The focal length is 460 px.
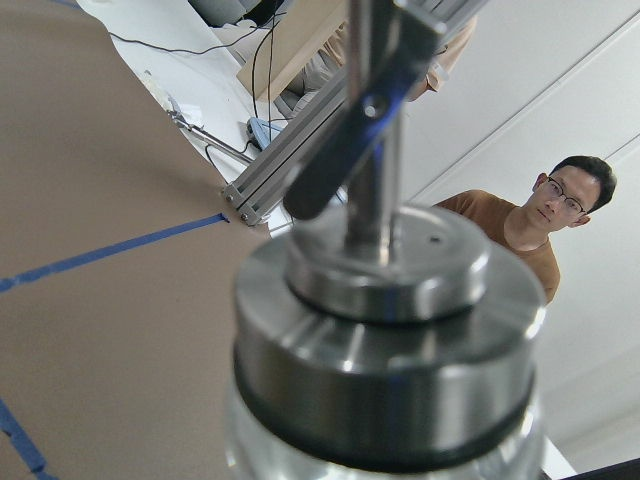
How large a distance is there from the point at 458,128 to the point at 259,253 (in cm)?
231.6

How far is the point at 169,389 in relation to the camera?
392 mm

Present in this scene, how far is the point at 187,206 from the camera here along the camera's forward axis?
1.861 feet

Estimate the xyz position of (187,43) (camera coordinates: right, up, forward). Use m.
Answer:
(-0.342, 0.498, 1.181)

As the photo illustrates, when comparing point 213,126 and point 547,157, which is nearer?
point 213,126

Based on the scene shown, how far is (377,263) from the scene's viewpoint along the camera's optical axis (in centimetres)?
14.5

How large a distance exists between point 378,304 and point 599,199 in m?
1.396

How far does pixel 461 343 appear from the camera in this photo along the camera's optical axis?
13.7cm

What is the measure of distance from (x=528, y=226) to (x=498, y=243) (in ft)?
0.350

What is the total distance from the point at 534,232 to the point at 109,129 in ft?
4.189

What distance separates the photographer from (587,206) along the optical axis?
4.271ft

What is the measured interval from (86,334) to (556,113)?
7.512 ft

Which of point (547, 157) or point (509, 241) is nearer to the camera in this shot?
point (509, 241)

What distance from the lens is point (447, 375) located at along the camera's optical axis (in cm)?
13.0

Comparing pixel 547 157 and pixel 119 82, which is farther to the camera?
pixel 547 157

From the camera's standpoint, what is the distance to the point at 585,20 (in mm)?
2013

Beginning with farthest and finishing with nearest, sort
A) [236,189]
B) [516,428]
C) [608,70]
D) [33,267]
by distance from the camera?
[608,70] > [236,189] > [33,267] > [516,428]

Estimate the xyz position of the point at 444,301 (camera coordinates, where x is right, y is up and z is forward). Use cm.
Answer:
(3.8, -1.9, 14.2)

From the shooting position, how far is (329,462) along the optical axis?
0.138 meters

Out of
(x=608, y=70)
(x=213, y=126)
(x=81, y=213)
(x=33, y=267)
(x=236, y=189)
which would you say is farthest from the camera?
(x=608, y=70)

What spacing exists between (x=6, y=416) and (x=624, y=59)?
8.056 feet

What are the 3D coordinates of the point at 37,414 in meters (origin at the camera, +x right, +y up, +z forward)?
(-0.190, -0.118, 0.308)

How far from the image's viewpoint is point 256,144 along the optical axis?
1081 millimetres
